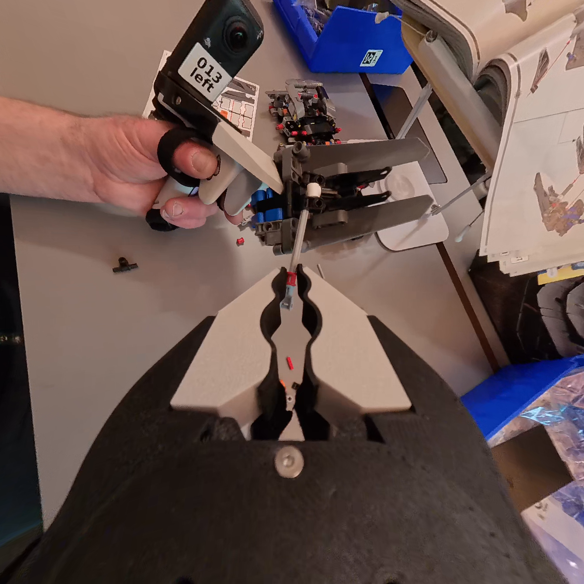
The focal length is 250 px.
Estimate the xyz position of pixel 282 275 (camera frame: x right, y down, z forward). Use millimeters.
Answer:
(-5, -8, 122)

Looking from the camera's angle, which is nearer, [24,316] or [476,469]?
[476,469]

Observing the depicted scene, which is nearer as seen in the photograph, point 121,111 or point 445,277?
point 121,111

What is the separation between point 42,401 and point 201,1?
0.656m

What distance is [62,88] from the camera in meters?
0.315

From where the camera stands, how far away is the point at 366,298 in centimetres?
37.3

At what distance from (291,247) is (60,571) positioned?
0.480 feet

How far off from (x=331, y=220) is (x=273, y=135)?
33.2cm

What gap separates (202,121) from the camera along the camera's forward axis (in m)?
0.175

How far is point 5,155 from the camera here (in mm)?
210

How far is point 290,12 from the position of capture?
0.447 m

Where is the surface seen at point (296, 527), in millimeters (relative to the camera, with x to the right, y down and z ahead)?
(1, 40, 41)

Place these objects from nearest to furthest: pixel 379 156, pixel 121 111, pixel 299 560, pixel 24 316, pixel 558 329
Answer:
1. pixel 299 560
2. pixel 379 156
3. pixel 24 316
4. pixel 121 111
5. pixel 558 329

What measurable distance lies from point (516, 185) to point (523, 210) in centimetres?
3.0

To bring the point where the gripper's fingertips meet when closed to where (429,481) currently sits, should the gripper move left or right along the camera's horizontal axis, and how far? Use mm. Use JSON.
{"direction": "right", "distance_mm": 26}

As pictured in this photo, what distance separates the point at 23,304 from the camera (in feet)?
0.794

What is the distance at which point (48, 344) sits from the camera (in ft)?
0.787

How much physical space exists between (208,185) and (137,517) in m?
0.202

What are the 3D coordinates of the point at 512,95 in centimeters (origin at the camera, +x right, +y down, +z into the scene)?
(19.6, -17.5, 21.8)

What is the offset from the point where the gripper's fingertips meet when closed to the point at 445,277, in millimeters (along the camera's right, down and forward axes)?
(273, -10, 285)

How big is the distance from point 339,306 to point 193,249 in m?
0.263

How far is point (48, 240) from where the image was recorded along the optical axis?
0.867 feet

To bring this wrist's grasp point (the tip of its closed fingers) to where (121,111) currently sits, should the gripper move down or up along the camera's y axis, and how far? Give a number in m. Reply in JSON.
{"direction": "up", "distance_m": 0.230}

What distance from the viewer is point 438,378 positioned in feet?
0.234

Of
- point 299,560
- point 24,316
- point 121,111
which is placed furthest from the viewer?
point 121,111

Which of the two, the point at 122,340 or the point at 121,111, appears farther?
the point at 121,111

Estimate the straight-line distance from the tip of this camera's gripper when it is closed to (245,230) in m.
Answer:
0.212
